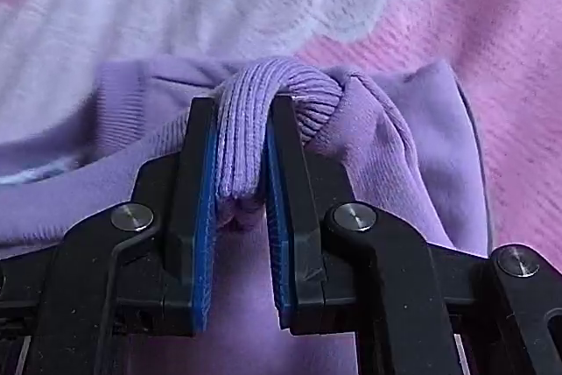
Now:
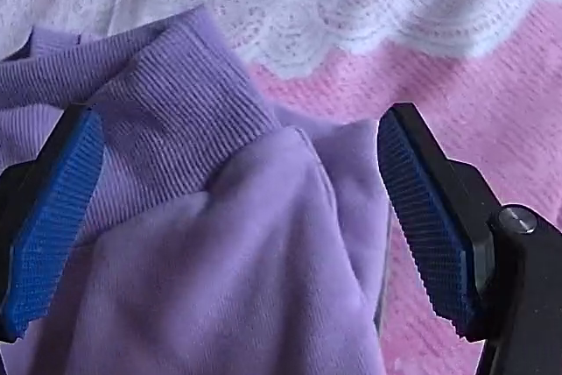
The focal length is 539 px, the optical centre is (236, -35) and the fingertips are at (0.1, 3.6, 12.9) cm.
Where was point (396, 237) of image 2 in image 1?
[497, 178]
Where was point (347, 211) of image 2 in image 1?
[433, 166]
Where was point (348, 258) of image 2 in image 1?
[439, 216]
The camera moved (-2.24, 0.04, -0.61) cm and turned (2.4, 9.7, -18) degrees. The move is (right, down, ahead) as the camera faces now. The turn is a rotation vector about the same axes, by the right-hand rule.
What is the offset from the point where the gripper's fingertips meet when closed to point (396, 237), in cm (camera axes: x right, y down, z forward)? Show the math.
Same point in image 1: (497, 178)
Lens distortion: large, but it has little effect on this depth
Corrected for the turn = (497, 178) rotated by (-2.4, -9.7, 18) degrees = (320, 247)
Shift in x = 320 − 396 = -76 px
Pixels from centre = 320 − 236 = 84 px
Depth = (focal length × move right − pixels from centre × move ahead) / shift = (539 × (-2.24) − 84 × (-0.61)) / (-76) = (-1207.36 − (-51.24)) / (-76) = -1156.12 / (-76) = 15.2 cm
Right of the camera ≈ 5.2 cm
Down from the camera ≈ 8.7 cm
Offset = (right, down, depth) − fingertips = (5.2, 8.7, 15.2) − (0.1, 3.6, 12.9) = (5.1, 5.1, 2.3) cm
Between the fingers? no
